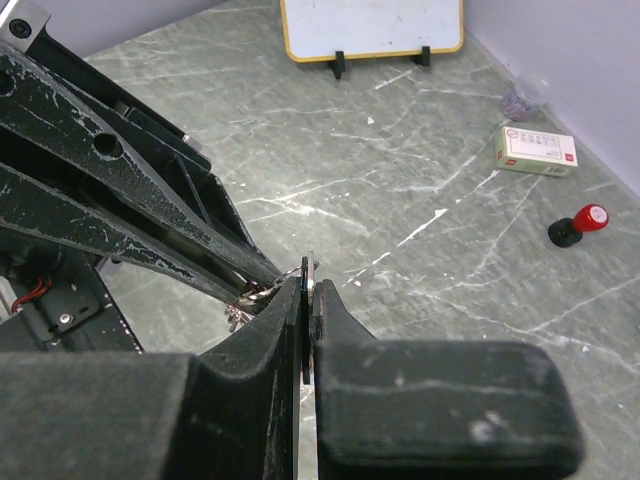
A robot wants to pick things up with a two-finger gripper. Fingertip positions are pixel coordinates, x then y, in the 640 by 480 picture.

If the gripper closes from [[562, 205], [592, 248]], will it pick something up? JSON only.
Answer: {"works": true}

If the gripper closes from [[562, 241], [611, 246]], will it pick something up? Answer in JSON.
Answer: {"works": false, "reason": "slips"}

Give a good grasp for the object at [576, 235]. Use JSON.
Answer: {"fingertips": [[568, 207], [593, 241]]}

